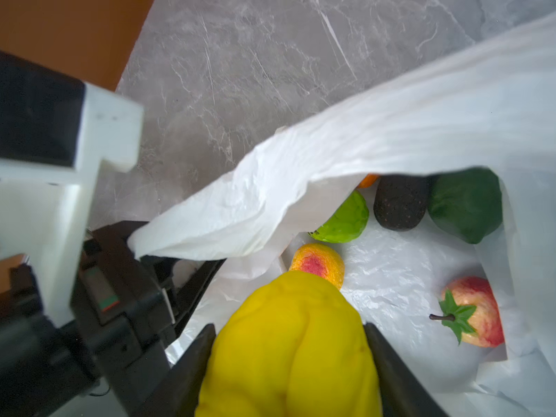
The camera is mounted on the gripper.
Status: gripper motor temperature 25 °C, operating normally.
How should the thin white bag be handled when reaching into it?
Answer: Hold its opening wide and move slowly so the thin material doesn't snag or tear.
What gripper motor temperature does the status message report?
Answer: The reported gripper motor temperature is 25 °C.
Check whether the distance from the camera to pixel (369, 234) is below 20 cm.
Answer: nope
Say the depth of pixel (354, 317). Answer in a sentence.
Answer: It's about 8.4 cm away.
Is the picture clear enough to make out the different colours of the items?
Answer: Yes, the lighting is even enough to tell the colours apart, though the nearest things look a little soft.
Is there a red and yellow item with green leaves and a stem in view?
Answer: Yes, there is.
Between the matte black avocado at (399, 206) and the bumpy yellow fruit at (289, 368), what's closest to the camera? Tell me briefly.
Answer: Closer: the bumpy yellow fruit
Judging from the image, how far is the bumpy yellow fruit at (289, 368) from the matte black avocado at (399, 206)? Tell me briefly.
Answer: Best guess: 20.6 cm.
